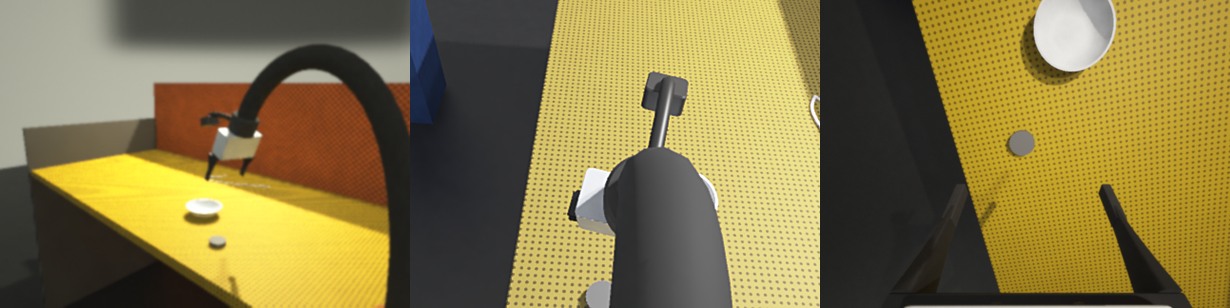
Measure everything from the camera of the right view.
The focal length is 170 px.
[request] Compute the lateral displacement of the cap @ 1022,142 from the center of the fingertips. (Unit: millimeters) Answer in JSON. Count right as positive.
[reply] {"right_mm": -16}
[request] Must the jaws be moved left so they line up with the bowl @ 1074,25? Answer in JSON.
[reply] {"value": false}
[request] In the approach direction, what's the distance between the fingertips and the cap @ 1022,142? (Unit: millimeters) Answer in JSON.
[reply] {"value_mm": 154}
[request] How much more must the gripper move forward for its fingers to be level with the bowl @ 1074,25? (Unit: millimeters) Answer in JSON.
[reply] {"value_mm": 227}
